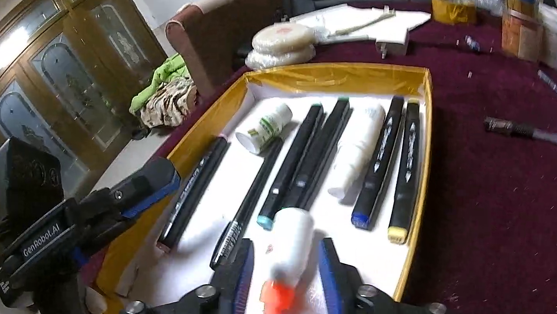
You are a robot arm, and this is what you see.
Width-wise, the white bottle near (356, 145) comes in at 2.7 centimetres.
